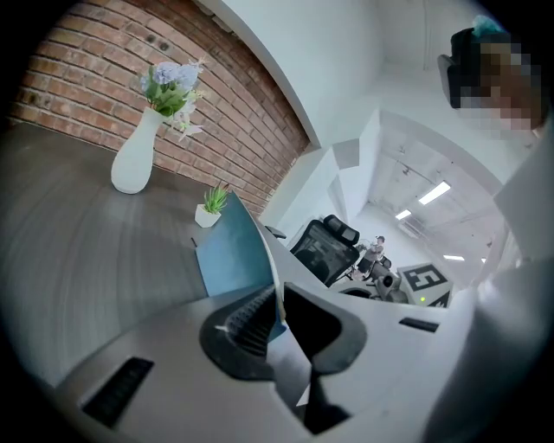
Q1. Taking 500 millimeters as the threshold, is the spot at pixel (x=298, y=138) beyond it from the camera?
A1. yes

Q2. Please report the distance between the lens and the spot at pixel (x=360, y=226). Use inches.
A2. It's roughly 192.6 inches from the lens.

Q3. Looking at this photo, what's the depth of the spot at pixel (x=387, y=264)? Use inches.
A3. About 85.9 inches from the camera.

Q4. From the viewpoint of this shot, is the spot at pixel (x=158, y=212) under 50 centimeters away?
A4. yes

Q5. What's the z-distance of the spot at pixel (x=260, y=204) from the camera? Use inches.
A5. Somewhere near 42.4 inches.

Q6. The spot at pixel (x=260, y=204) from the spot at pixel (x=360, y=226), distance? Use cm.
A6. 522.0 centimeters or so.

